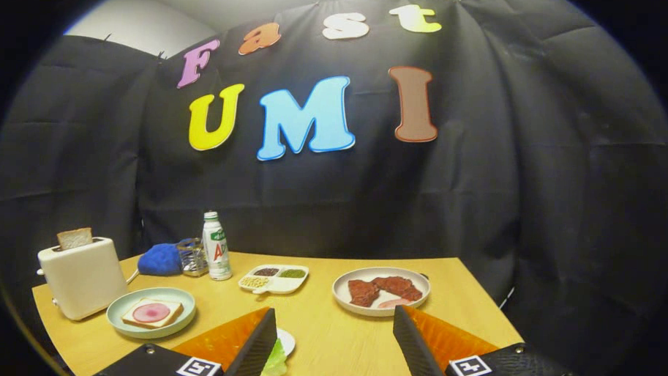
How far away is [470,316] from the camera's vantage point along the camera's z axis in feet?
0.86

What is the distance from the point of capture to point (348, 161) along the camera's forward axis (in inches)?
24.56

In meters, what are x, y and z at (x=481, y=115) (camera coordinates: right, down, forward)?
(0.382, -0.234, 0.522)

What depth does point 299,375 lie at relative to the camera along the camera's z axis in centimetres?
17.1

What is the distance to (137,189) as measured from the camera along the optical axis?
89.0cm

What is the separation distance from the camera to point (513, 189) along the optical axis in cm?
51.3

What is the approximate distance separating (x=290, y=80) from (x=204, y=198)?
53.9cm

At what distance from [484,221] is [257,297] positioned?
0.57 meters

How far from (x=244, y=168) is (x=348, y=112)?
14.54 inches

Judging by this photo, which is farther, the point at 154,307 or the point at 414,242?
the point at 414,242

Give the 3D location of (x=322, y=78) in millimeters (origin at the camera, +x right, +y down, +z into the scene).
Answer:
(-36, -381, 656)

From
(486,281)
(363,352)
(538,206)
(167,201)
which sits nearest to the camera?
(363,352)

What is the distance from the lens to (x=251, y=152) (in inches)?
28.05

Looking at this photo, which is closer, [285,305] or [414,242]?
[285,305]

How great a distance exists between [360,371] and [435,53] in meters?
0.79

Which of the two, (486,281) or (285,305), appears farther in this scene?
(486,281)

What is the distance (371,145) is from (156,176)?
3.016 ft

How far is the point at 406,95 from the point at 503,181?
14.42 inches

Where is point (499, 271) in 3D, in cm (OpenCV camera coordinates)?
(46.2, 24.9, 51.1)

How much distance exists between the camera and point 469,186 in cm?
55.3

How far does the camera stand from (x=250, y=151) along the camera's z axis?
0.71 metres

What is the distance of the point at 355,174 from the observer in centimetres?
61.9

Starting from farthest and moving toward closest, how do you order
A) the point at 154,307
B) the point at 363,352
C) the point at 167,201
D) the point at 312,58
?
the point at 167,201 > the point at 312,58 > the point at 154,307 > the point at 363,352
